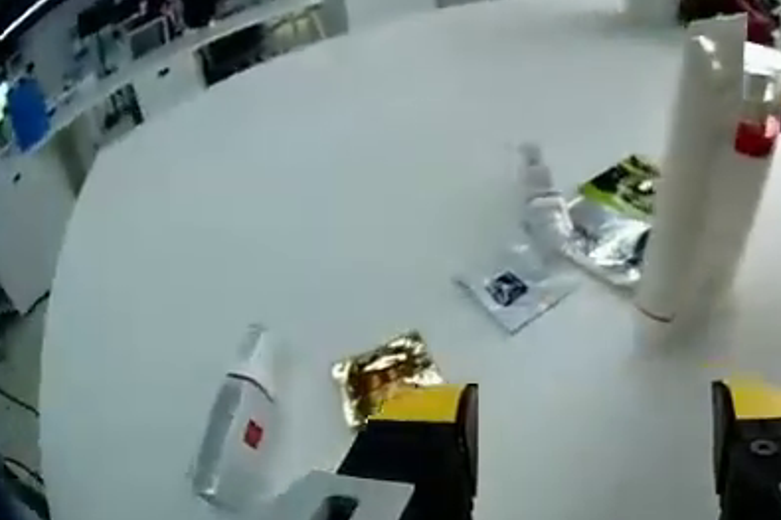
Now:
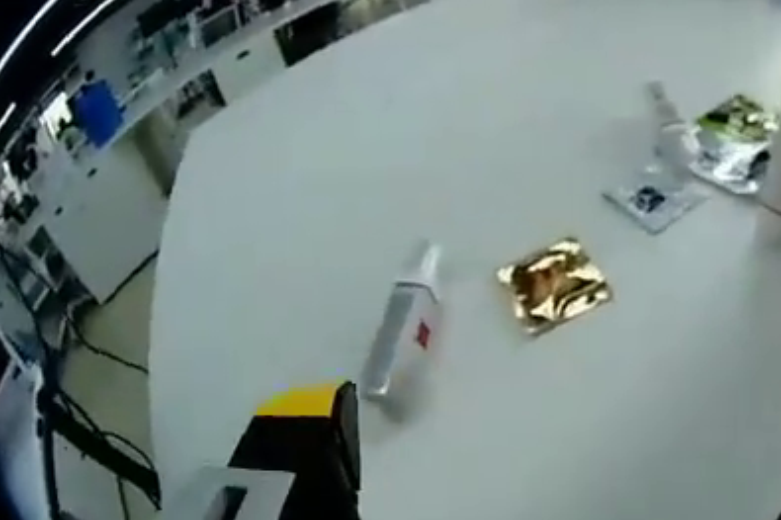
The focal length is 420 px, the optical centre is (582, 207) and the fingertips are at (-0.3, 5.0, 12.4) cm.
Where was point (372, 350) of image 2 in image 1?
[203, 446]
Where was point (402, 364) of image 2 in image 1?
[231, 464]
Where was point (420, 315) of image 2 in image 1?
[248, 413]
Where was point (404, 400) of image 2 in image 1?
[236, 499]
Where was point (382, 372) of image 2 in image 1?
[210, 472]
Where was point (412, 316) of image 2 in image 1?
[240, 414]
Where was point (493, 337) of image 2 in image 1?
[326, 441]
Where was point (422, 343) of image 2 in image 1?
[251, 443]
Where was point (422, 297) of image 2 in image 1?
[250, 393]
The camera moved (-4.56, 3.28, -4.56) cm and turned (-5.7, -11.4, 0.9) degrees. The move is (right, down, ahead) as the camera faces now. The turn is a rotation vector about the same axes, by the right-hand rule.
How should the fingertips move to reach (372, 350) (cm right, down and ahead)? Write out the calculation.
Same point in image 1: (203, 446)
Lens distortion: too large to triangulate
Estimated depth ~ 22.2 cm
Right of the camera ~ -12.8 cm
Down from the camera ~ 8.7 cm
From the fingertips = (right, down, depth) - fingertips = (-12.8, 8.7, 22.2) - (-0.3, 5.0, 12.4) = (-12.5, 3.7, 9.8) cm
Between the fingers? no
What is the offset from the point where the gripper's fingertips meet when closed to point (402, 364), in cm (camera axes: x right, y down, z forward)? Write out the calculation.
Same point in image 1: (231, 464)
Lens distortion: too large to triangulate
Estimated depth ~ 22.1 cm
Right of the camera ~ -10.8 cm
Down from the camera ~ 9.4 cm
From the fingertips = (right, down, depth) - fingertips = (-10.8, 9.4, 22.1) - (-0.3, 5.0, 12.4) = (-10.5, 4.4, 9.7) cm
Between the fingers? no
